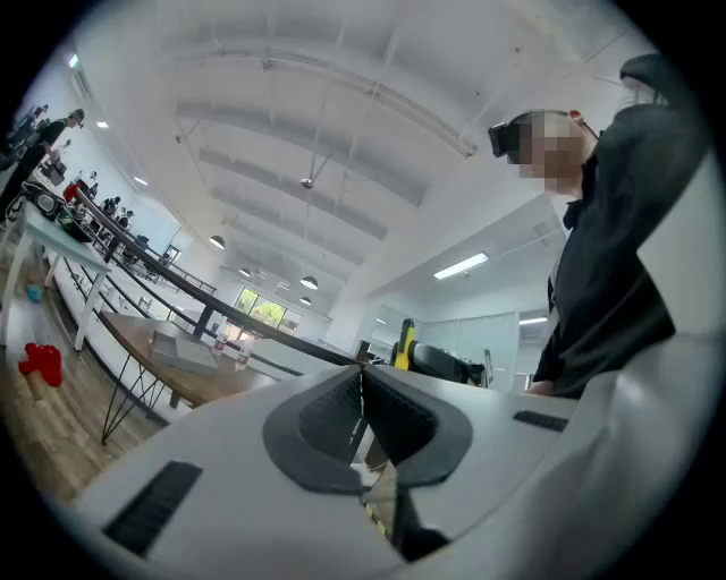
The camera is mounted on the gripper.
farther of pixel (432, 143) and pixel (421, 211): Pixel (421, 211).
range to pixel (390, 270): 2.74 m.
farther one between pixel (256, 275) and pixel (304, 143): Pixel (256, 275).
